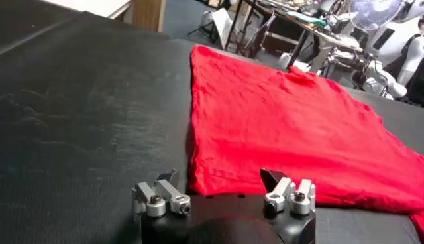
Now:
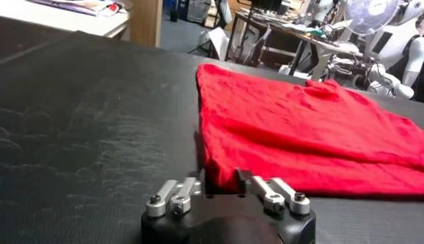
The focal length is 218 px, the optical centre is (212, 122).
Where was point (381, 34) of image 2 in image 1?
[383, 31]
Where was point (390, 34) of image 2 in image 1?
[392, 31]
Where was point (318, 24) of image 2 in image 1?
[323, 13]
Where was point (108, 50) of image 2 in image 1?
[114, 32]
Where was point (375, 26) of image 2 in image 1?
[378, 22]
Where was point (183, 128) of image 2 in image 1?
[183, 117]
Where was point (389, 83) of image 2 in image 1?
[384, 81]
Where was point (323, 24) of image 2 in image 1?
[328, 14]
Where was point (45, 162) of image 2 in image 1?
[69, 140]
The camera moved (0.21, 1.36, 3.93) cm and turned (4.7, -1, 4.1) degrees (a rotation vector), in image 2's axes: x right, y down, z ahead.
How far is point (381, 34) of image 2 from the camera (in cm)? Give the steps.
Same point in image 1: (383, 31)
Lens distortion: small
Without the rotation = (383, 31) rotated by (-4.7, 1, -4.1) degrees = (377, 39)
Shift in y = 39 - 34 = 5 px, too small to triangulate
Estimated depth ≈ 172.2 cm
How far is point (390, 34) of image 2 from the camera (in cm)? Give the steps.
Same point in image 1: (392, 31)
Lens distortion: small
Without the rotation = (392, 31) rotated by (-4.7, 1, -4.1) degrees = (386, 38)
Shift in x = 386 - 390 = -4 px, too small to triangulate
Estimated depth ≈ 165.8 cm
